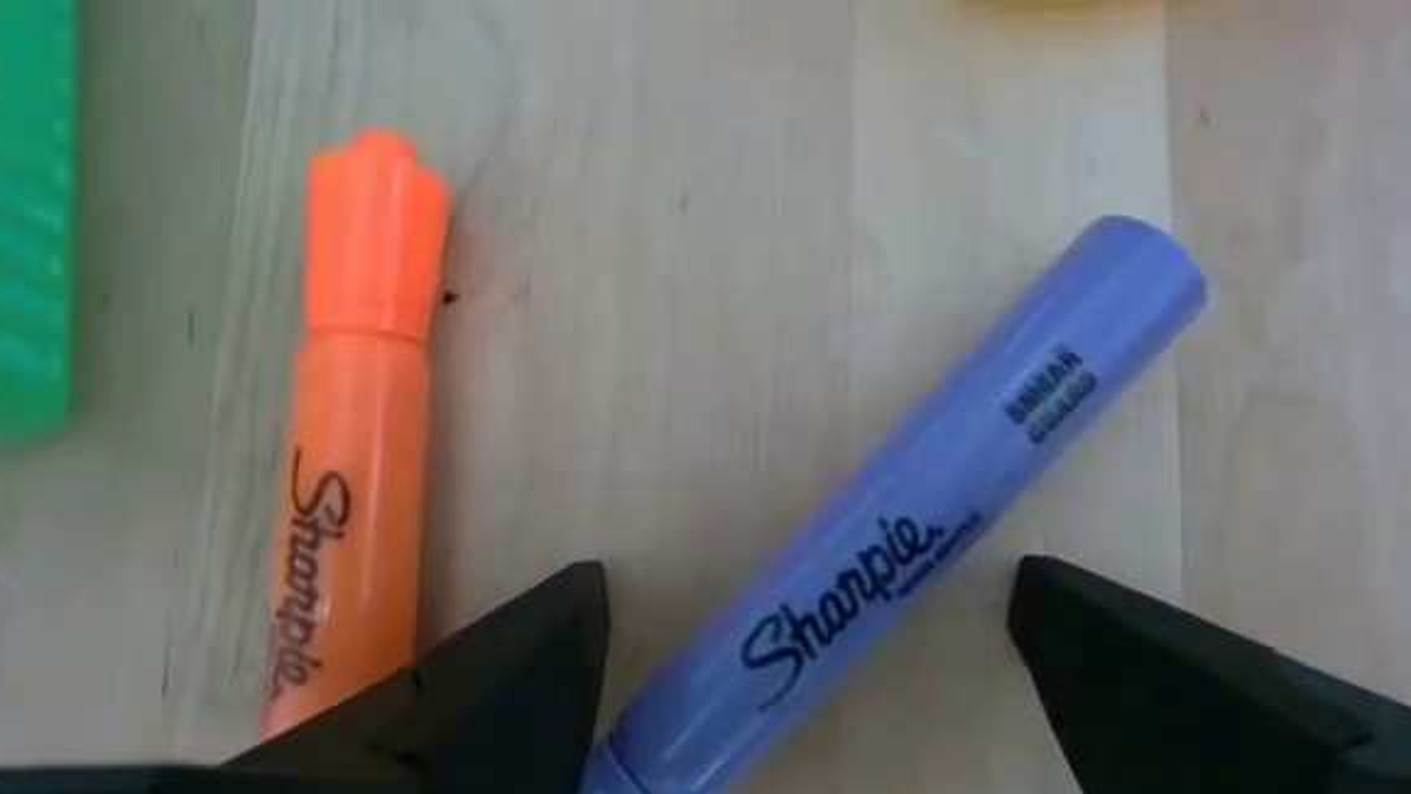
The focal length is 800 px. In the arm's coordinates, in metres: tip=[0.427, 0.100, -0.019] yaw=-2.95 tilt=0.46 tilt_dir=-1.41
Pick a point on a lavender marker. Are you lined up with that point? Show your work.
Lavender marker: pixel (929, 530)
Spot straight below the gripper: (809, 587)
Gap right in the picture ≈ 0.012 m
Gap up in the picture ≈ 0.008 m
Picture right, in the arm's axes = (cos(yaw), sin(yaw)) = (cos(-2.95), sin(-2.95)) = (-0.982, -0.190)
Picture up, in the arm's axes = (-sin(yaw), cos(yaw)) = (0.190, -0.982)
Move = gap right · picture right + gap up · picture up = 0.012 · (-0.982, -0.190) + 0.008 · (0.190, -0.982) = (-0.010, -0.010) m
Target = tip + move = (0.427, 0.100) + (-0.010, -0.010) = (0.417, 0.090) m
Length of the move = √((-0.010)² + (-0.010)²) = 0.014 m
Lined up (within 0.02 m)? 0.014 < 0.02, so yes
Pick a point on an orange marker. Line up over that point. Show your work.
Orange marker: pixel (349, 420)
Spot straight below the gripper: (809, 587)
Gap right in the picture ≈ -0.056 m
Gap up in the picture ≈ 0.021 m
Picture right, in the arm's axes = (cos(yaw), sin(yaw)) = (cos(-2.95), sin(-2.95)) = (-0.982, -0.190)
Picture up, in the arm's axes = (-sin(yaw), cos(yaw)) = (0.190, -0.982)
Move = gap right · picture right + gap up · picture up = -0.056 · (-0.982, -0.190) + 0.021 · (0.190, -0.982) = (0.059, -0.010) m
Target = tip + move = (0.427, 0.100) + (0.059, -0.010) = (0.486, 0.090) m
Length of the move = √(0.059² + (-0.010)²) = 0.060 m
Already lined up (within 0.02 m)? 0.060 ≥ 0.02, so no
